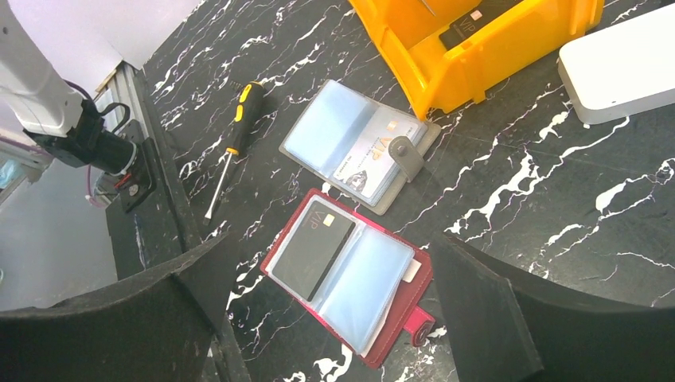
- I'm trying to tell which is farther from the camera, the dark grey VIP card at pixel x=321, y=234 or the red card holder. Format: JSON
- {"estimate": "dark grey VIP card"}
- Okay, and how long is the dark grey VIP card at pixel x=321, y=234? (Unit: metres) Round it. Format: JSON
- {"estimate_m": 0.08}
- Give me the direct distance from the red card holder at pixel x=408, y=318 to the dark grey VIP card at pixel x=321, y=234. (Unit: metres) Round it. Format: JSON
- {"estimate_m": 0.11}
